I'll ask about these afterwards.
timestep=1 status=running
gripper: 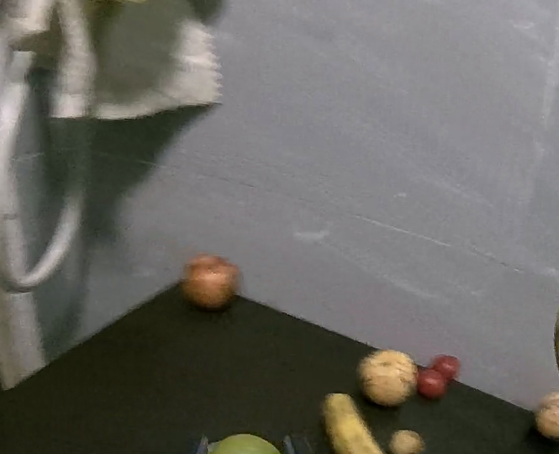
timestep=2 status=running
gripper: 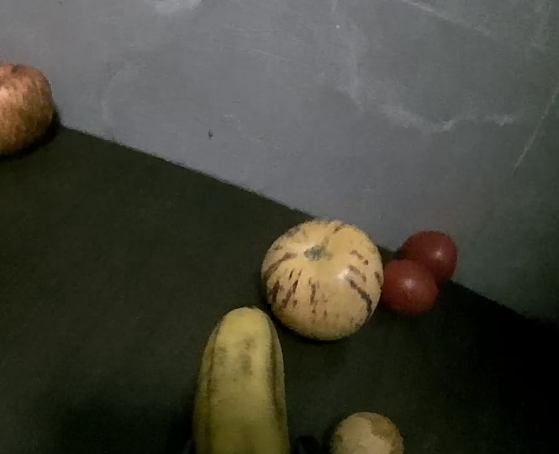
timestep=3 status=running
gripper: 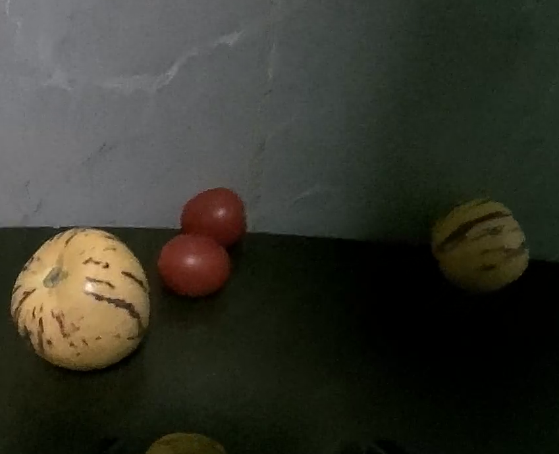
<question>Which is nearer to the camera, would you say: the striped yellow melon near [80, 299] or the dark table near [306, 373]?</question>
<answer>That would be the striped yellow melon.</answer>
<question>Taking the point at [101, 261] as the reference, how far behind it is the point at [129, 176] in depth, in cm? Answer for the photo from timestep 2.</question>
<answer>Depth difference is 5.9 cm.</answer>
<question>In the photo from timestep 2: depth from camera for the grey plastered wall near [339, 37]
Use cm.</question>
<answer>Maybe 23.8 cm.</answer>
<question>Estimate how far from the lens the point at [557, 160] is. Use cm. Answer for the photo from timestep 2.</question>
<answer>It's about 22.7 cm away.</answer>
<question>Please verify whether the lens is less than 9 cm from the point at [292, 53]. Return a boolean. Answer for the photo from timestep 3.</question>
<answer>False</answer>
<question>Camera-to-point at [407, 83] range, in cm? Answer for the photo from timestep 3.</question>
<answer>It's 21.9 cm away.</answer>
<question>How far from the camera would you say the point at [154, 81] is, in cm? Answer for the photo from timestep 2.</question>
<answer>Somewhere near 28.8 cm.</answer>
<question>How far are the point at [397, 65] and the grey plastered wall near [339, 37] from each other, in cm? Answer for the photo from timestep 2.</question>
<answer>Roughly 3.2 cm in a straight line.</answer>
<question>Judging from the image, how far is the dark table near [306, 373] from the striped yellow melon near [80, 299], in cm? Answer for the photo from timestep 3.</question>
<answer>Estimated: 9.7 cm.</answer>
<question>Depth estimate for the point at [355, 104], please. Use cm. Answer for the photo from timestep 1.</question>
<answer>I'd estimate 47.0 cm.</answer>
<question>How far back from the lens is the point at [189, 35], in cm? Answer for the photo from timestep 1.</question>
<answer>50.9 cm.</answer>
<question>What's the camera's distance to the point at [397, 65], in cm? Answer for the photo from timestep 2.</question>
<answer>About 23.5 cm from the camera.</answer>
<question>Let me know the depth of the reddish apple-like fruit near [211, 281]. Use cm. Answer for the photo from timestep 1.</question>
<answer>54.3 cm.</answer>
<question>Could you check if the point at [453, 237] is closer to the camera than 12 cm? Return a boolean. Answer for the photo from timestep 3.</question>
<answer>False</answer>
